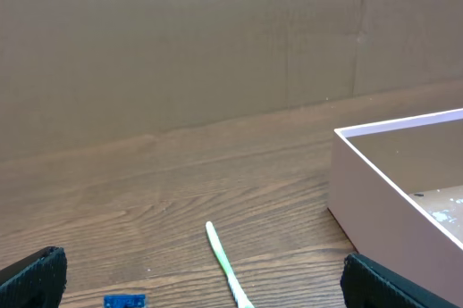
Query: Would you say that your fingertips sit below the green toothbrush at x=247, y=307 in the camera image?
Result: no
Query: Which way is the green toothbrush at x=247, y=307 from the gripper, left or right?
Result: right
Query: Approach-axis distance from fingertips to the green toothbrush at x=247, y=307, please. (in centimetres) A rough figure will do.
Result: about 10 cm
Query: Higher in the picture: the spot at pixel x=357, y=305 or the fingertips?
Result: the fingertips
